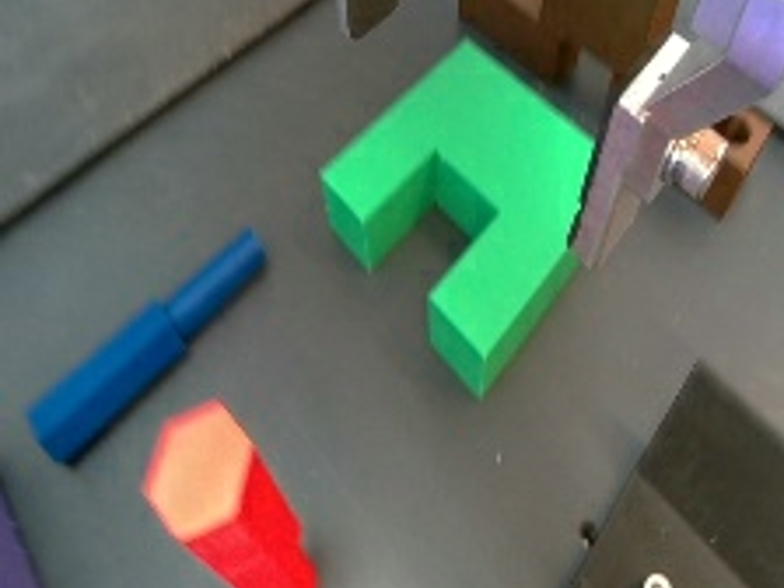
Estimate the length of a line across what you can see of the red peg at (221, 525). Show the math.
True size ≈ 2.5 cm
Edges: (186, 547), (278, 490)
Size in pixels = √((278 - 186)² + (547 - 490)²) = 108 px
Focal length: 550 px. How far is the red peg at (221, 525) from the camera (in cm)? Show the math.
Distance from the camera = focal length · true size / size in pixels = 550 · 2.5 / 108 = 12.7 cm
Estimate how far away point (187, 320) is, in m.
0.23
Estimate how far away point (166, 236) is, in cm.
27.1
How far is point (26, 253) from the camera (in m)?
0.27
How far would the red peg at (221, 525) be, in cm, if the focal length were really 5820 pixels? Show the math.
Distance from the camera = focal length · true size / size in pixels = 5820 · 2.5 / 108 = 134.7 cm
